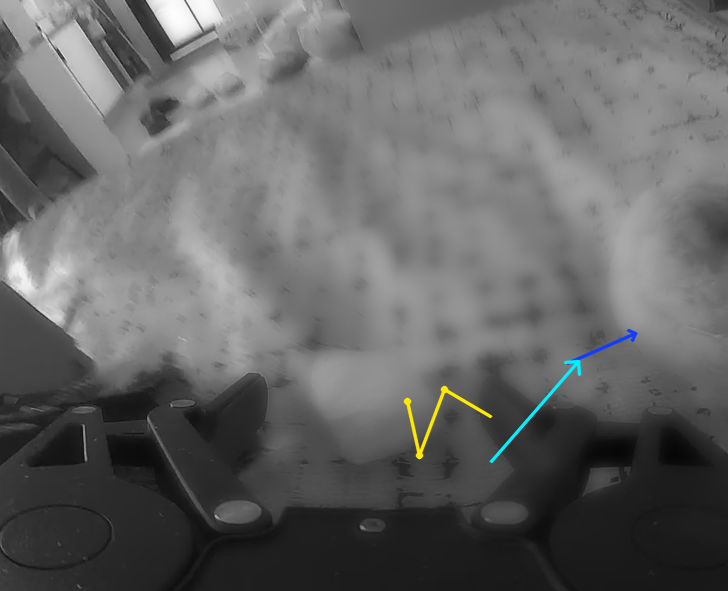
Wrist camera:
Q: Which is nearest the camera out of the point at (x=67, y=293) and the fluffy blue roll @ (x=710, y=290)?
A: the fluffy blue roll @ (x=710, y=290)
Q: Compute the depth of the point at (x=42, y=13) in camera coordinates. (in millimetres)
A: 1922 mm
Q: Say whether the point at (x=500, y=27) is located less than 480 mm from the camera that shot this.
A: yes
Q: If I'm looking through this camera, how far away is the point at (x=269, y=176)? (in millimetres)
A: 353 mm
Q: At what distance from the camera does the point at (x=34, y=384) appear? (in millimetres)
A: 220 mm
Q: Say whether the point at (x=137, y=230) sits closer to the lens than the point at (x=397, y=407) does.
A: no
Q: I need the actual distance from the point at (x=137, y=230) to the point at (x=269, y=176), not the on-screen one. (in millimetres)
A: 153 mm
